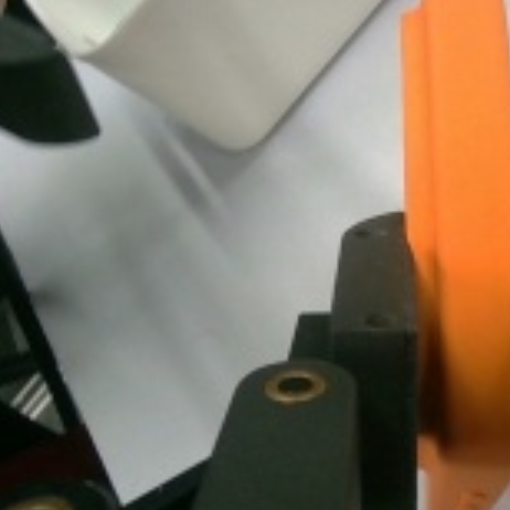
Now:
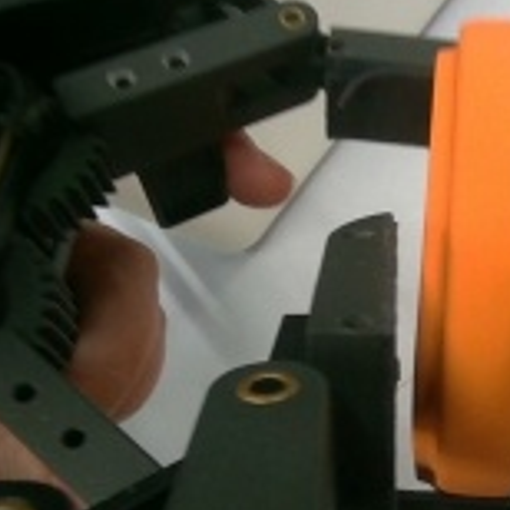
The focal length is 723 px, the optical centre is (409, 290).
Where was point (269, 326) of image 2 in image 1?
[267, 219]
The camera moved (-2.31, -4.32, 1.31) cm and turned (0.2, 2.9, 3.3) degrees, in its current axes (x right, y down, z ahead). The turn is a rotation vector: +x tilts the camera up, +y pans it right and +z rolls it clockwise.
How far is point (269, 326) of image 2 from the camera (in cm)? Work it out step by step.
Same point in image 1: (267, 219)
Lens distortion: small
Corrected for the turn = (267, 219) rotated by (-0.2, -2.9, -3.3) degrees = (225, 230)
Parallax in y = 230 - 326 = -96 px
Pixels from centre = 230 - 290 = -60 px
Depth = (focal length · move down - pixels from centre · move ahead) / parallax = (723 · (-4.32) - (-60) · 1.31) / (-96) = (-3123.36 - (-78.6)) / (-96) = -3044.76 / (-96) = 31.7 cm
